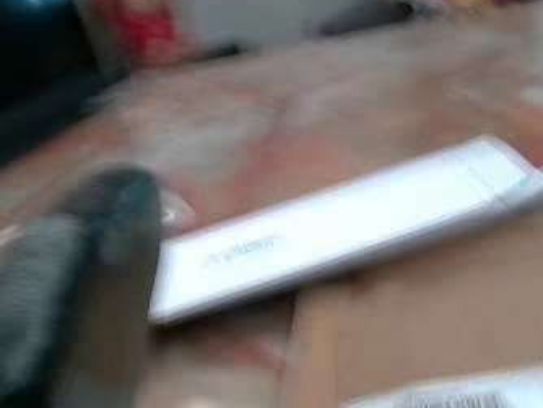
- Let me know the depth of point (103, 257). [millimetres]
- The depth is 70 millimetres.
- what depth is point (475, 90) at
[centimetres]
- Around 56 centimetres.
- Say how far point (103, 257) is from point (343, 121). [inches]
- Straight line: 21 inches.
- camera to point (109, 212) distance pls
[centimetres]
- Around 8 centimetres.
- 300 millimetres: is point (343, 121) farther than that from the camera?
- yes
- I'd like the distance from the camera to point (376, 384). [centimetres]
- It's roughly 25 centimetres from the lens.
